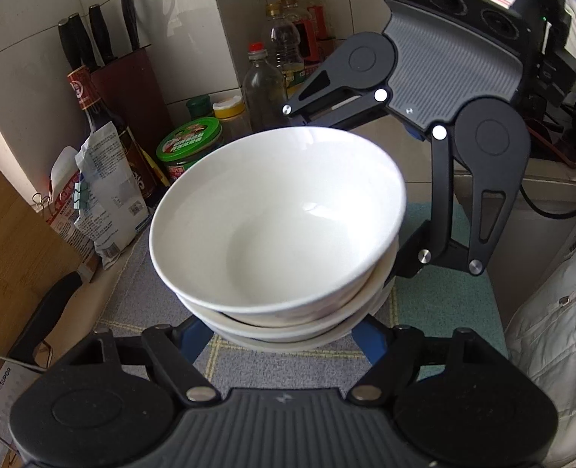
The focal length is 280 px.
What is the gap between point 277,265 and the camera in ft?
0.452

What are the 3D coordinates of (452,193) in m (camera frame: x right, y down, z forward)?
(0.079, -0.020, 0.118)

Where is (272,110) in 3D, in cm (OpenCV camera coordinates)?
(-2.3, -19.7, 41.8)

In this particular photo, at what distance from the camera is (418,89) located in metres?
0.120

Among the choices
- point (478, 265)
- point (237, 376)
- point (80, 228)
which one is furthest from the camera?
point (80, 228)

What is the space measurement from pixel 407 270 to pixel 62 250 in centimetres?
34.0

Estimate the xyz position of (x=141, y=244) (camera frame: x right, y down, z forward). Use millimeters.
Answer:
(-191, 12, 332)

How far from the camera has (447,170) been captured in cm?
11.6

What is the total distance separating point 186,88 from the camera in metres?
0.411

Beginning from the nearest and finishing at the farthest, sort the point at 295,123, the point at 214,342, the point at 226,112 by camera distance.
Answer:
the point at 295,123 < the point at 214,342 < the point at 226,112

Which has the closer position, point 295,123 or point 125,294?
point 295,123

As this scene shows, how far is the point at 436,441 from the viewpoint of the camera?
0.038 metres

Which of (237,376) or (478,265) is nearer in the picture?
(478,265)

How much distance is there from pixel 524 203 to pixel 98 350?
0.566 meters

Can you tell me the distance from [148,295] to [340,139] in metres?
0.258

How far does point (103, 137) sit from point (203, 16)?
234 mm

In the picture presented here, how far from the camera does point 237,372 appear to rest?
21.0 centimetres

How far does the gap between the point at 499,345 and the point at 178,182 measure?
27.3 centimetres

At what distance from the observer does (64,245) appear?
25.0cm

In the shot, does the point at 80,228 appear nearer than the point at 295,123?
No

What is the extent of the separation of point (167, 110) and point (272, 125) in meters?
0.183

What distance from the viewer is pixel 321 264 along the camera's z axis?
0.133 metres

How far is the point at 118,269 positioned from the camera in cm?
31.8
